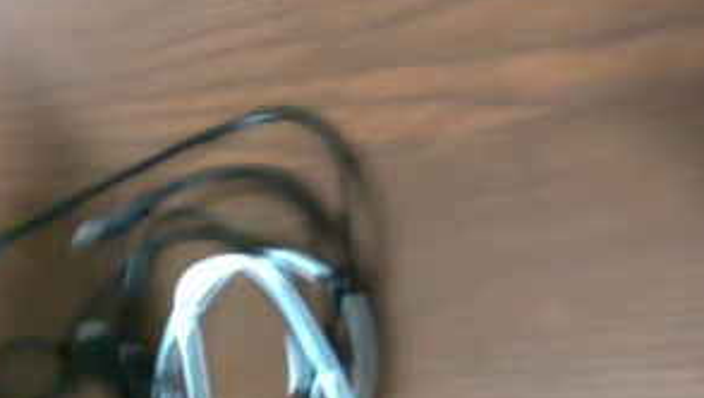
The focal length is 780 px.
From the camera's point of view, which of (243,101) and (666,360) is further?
(243,101)

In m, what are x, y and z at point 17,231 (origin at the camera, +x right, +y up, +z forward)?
(-0.177, -0.019, 0.435)

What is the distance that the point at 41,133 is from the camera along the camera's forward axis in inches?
17.43

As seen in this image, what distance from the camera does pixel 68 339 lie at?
39.0 centimetres

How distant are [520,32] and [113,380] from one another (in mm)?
237

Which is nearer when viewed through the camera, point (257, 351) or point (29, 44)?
point (257, 351)

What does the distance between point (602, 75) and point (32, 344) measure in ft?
1.01

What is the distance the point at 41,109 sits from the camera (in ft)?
1.47

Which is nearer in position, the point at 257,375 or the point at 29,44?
the point at 257,375

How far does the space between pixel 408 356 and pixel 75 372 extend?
0.19 metres

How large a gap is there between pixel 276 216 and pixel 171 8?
138 mm

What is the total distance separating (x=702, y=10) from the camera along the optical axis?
24.6 cm

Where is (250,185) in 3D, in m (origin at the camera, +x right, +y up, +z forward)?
(-0.043, 0.005, 0.343)

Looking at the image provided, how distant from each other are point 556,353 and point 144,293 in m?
0.20

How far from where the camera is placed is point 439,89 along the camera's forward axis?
0.30 meters

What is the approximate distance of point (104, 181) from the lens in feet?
1.32

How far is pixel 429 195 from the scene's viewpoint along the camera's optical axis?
11.36 inches

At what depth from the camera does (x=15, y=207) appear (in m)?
0.44

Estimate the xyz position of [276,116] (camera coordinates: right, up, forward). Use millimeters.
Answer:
(-31, 35, 344)

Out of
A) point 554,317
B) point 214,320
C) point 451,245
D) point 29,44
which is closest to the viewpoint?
point 554,317

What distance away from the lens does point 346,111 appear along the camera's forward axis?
0.32 m

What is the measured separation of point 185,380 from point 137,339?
0.04m

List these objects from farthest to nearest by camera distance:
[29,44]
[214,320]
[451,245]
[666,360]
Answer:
[29,44], [214,320], [451,245], [666,360]
